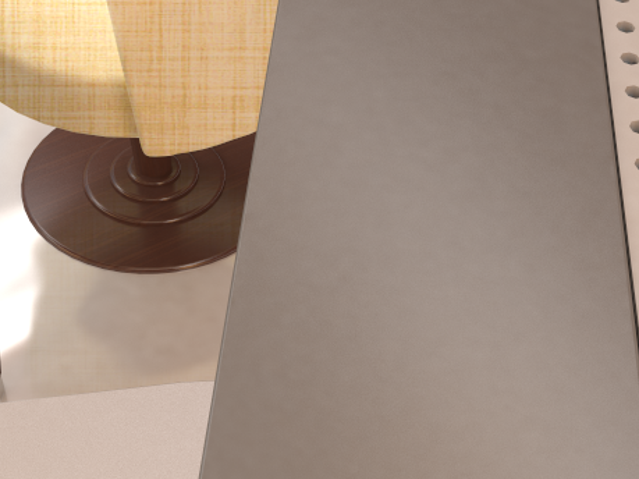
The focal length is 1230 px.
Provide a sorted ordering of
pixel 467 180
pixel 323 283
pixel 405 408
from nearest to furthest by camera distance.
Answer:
pixel 405 408 → pixel 323 283 → pixel 467 180

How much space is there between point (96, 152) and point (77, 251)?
0.25m

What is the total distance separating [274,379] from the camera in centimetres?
25

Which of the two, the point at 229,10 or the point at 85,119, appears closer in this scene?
the point at 229,10

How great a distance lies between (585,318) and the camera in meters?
0.26

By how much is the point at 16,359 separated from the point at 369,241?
1.89m

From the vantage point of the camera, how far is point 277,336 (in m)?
0.25

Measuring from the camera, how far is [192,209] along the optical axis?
2318mm

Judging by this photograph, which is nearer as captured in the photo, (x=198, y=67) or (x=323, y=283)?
(x=323, y=283)

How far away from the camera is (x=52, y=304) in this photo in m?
2.18

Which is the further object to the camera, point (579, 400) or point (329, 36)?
point (329, 36)

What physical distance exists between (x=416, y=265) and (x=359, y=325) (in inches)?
0.9

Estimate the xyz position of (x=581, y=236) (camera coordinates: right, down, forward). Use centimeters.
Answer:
(6, 0, 28)

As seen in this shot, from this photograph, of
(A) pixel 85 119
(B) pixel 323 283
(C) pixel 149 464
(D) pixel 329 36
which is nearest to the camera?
(B) pixel 323 283

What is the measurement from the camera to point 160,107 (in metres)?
1.84

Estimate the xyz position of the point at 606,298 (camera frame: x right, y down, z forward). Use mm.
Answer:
(62, 13, 263)

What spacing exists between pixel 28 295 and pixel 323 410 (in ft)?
6.59

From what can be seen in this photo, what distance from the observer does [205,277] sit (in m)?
2.23

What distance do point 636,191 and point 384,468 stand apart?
0.10m

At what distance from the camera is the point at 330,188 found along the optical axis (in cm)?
28

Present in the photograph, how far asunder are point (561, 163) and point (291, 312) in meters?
0.08

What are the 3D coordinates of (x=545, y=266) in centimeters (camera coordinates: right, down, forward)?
(5, 1, 27)

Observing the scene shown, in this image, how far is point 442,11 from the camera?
13.1 inches
